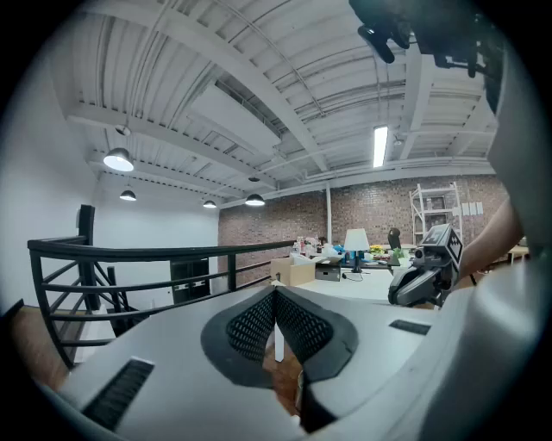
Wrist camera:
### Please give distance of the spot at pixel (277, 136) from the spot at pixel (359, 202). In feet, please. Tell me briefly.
Best guess: 8.6ft.

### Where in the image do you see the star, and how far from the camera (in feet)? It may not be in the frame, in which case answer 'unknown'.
unknown

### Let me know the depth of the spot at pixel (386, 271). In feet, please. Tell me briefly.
2.9ft.

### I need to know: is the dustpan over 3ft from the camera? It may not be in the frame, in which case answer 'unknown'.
unknown

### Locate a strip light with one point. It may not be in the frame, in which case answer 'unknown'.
(379, 146)

